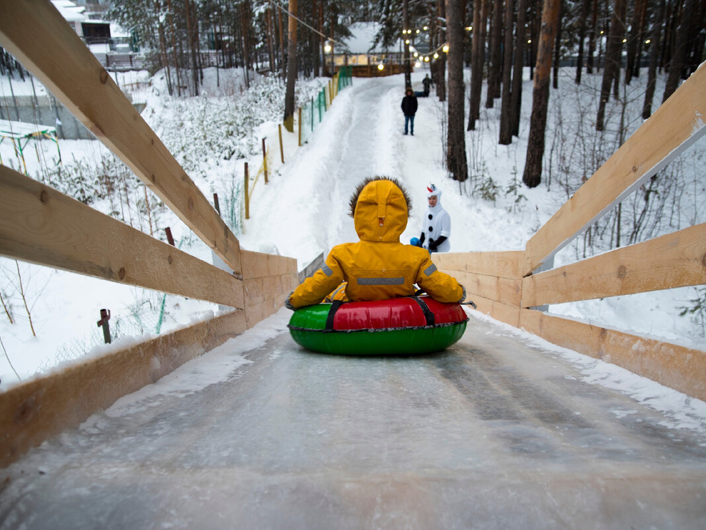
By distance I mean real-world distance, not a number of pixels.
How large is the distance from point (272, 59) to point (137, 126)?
33.1 metres

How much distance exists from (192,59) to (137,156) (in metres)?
31.5

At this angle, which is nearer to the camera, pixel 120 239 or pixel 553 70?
pixel 120 239

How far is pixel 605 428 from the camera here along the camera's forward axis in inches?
52.1

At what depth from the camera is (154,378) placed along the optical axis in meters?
1.83

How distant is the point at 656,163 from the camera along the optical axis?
76.3 inches

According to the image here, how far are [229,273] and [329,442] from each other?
6.67 feet

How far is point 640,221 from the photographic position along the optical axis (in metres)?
7.57

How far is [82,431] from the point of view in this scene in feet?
4.28

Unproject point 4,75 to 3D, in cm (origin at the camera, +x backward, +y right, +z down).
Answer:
(-877, -644, -350)

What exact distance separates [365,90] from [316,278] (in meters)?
26.4

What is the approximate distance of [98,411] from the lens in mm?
1435

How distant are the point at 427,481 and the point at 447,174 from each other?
43.7 feet

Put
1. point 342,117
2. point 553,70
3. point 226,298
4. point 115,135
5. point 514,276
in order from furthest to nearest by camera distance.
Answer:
point 553,70 → point 342,117 → point 514,276 → point 226,298 → point 115,135

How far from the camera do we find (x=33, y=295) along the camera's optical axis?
8.12 meters

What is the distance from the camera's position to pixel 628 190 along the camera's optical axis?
2129 mm

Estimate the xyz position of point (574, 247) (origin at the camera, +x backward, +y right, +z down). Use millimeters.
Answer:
(-8925, 4382, -339)

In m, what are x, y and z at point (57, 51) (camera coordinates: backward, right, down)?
(-1.36, -0.85, -0.61)

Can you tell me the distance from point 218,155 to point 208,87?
1859 cm

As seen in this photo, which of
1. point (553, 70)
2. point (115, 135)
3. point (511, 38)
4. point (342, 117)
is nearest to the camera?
point (115, 135)

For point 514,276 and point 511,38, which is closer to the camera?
point 514,276

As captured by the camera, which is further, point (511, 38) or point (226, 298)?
point (511, 38)

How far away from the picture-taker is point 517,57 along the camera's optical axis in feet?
49.6
